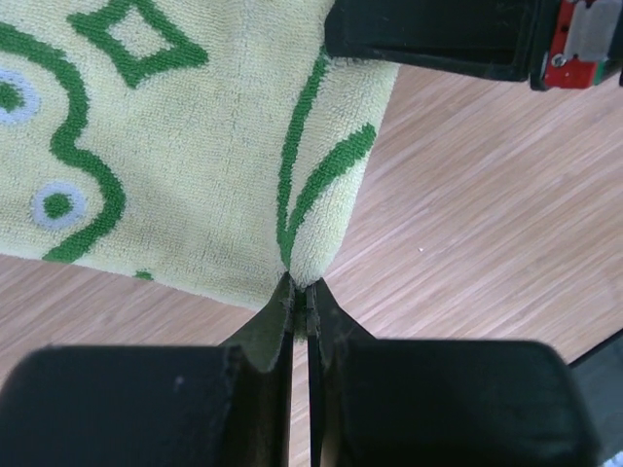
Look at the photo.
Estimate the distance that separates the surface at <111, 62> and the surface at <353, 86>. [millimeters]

91 millimeters

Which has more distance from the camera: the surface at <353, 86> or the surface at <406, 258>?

the surface at <406, 258>

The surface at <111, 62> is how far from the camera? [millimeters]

142 millimeters

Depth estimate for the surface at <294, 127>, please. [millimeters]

151 millimeters

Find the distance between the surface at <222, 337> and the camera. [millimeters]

205 millimeters

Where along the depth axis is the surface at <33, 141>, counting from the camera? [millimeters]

145 millimeters

